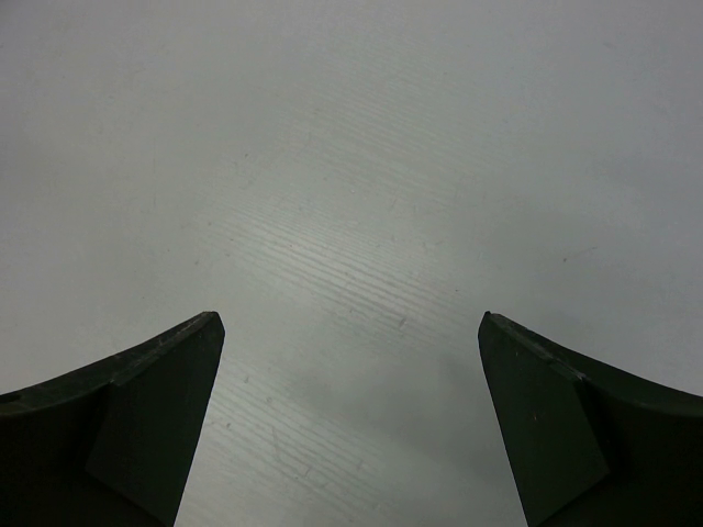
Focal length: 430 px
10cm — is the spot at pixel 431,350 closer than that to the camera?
Nope
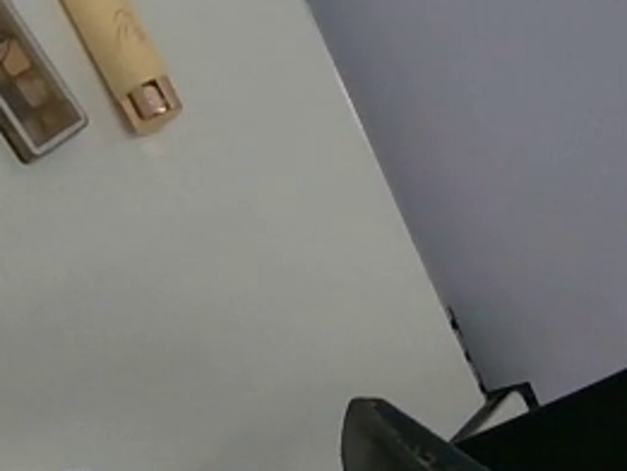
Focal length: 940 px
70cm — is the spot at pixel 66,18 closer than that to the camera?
Yep
